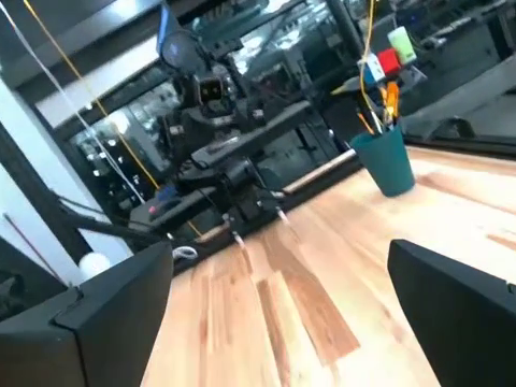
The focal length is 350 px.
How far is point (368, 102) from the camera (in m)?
2.35
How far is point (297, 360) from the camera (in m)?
0.36
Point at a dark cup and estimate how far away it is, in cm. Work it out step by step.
Pixel: (382, 152)
Opposite edges: (366, 168), (407, 157)
Span in pixels = √((407 - 366)² + (168 - 157)²) = 42 px
Actual span ≈ 6.5 cm
Distance = focal length · actual span / span in pixels = 350 · 6.5 / 42 = 54.2 cm
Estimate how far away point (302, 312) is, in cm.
42.9
